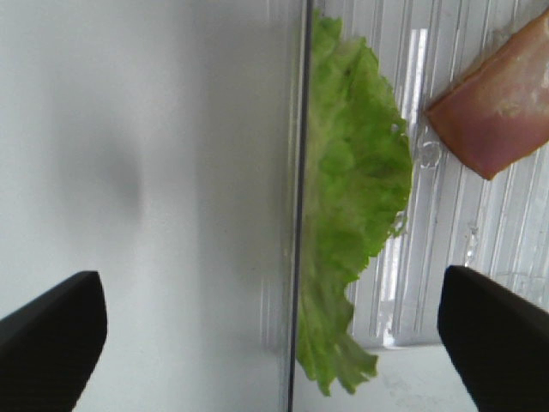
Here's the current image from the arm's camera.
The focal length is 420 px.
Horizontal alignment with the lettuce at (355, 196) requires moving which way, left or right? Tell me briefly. Right.
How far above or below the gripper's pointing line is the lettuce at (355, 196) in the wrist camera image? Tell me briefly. Approximately 0.009 m up.
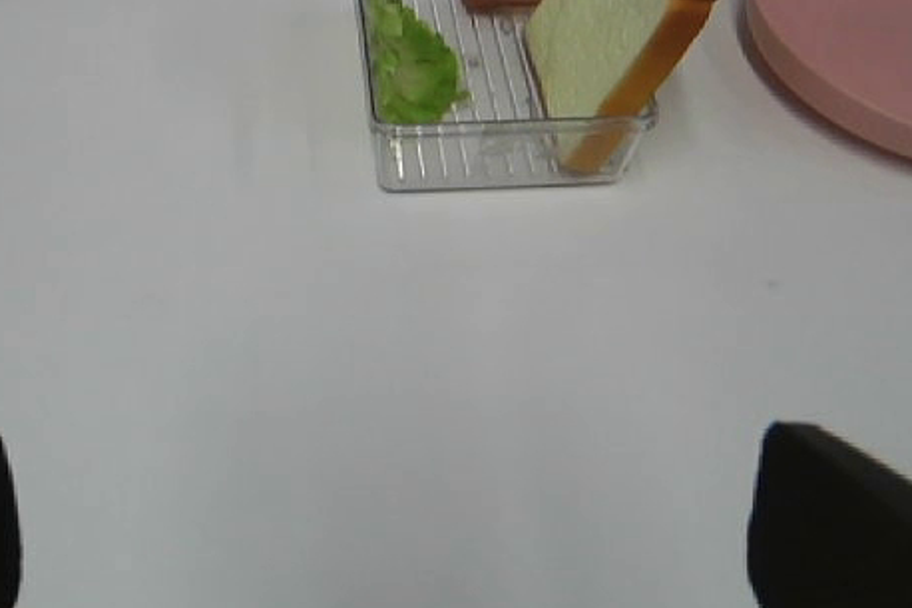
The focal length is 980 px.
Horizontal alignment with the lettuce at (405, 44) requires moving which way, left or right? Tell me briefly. Right.
